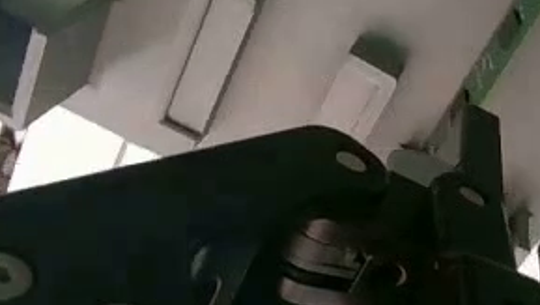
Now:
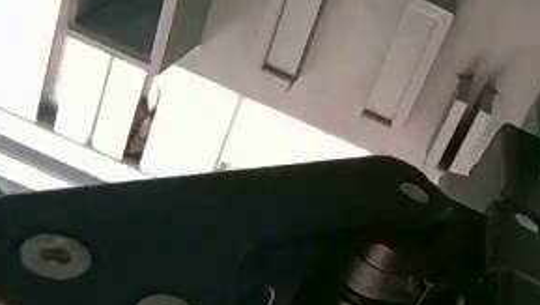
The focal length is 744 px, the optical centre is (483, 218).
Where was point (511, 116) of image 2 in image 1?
hidden
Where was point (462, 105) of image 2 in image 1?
hidden
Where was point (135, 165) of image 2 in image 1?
hidden
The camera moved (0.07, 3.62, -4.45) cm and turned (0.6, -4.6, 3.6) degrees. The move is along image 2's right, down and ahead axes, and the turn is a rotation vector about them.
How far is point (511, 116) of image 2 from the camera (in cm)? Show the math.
Match in image 1: hidden, so can't triangulate
Estimated depth ~ 30.2 cm
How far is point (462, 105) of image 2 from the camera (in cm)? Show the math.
Match in image 1: hidden, so can't triangulate
Estimated depth ~ 28.5 cm
